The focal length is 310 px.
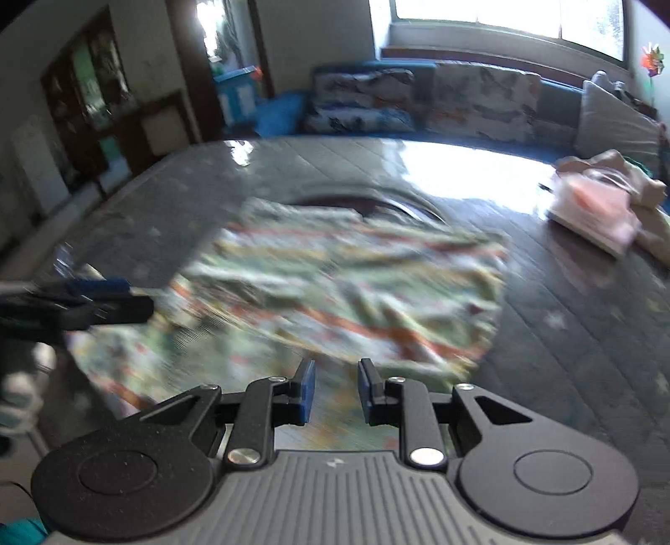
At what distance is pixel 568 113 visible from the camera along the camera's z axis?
1.228 m

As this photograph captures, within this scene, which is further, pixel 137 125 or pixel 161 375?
pixel 137 125

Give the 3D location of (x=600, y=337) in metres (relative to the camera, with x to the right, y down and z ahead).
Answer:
(0.254, 0.045, 0.216)

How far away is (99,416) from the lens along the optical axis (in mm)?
227

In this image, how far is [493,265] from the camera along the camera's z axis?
11.64 inches

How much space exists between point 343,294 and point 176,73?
9.892 ft

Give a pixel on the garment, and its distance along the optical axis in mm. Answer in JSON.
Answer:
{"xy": [343, 293], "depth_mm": 295}

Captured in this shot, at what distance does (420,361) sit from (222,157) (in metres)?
0.626

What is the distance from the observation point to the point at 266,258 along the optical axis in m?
0.350

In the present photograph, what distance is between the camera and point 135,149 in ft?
8.413

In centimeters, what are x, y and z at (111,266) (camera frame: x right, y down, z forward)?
(-35.0, -3.6, 39.6)

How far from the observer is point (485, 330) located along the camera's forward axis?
231 mm

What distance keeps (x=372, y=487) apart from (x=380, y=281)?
0.261m

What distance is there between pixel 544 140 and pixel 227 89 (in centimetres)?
312.5

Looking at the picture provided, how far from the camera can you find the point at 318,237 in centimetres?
36.5

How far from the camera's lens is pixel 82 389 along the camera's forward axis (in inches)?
9.84

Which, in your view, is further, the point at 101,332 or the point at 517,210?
the point at 517,210

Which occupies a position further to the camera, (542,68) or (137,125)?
(137,125)
